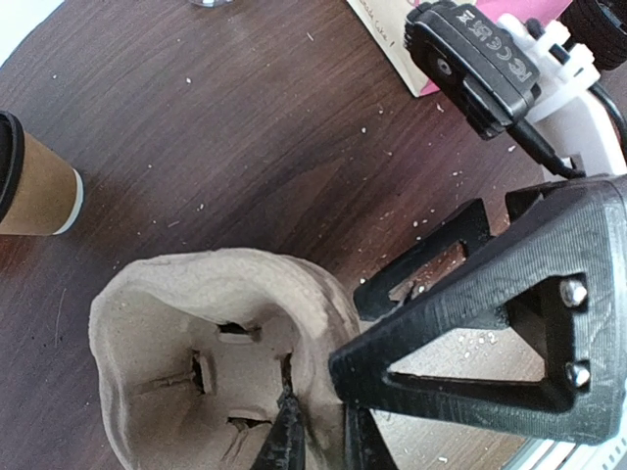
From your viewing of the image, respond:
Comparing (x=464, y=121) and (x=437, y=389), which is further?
(x=464, y=121)

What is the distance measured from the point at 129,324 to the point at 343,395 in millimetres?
97

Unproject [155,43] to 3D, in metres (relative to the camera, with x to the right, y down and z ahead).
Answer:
(-0.157, -0.188, 0.242)

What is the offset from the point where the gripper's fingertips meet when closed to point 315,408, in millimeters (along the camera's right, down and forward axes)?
(-3, -7, -10)

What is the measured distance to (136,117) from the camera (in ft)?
0.76

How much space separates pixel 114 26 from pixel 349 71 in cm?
25.6

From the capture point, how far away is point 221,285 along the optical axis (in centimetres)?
10.5

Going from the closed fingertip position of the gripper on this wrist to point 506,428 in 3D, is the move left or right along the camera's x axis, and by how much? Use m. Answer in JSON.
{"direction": "right", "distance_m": 0.046}

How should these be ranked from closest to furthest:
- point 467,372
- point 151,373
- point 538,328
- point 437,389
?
point 437,389
point 538,328
point 151,373
point 467,372

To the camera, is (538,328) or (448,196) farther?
(448,196)

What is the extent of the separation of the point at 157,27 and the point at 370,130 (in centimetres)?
23.3

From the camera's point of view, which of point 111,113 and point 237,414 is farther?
point 111,113

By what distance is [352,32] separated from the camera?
243 mm

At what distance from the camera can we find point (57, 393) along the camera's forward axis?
20.5cm

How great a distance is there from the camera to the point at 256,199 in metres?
0.23

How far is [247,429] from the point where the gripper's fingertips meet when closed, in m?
0.07

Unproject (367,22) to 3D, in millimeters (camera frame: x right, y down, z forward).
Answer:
(39, -191, 237)

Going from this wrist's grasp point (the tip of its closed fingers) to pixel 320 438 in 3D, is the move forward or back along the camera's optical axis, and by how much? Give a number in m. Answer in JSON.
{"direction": "back", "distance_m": 0.019}

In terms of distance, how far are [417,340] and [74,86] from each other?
0.36 meters

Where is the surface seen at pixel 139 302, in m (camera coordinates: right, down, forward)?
(-0.077, 0.024, 0.123)

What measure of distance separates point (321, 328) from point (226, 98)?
0.21 metres

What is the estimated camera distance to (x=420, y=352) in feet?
0.70

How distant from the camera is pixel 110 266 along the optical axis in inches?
8.61

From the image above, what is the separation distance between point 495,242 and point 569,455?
30.2cm

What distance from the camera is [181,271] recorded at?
107 mm

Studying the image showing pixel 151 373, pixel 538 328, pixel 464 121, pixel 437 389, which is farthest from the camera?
pixel 464 121

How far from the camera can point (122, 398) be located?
0.371 feet
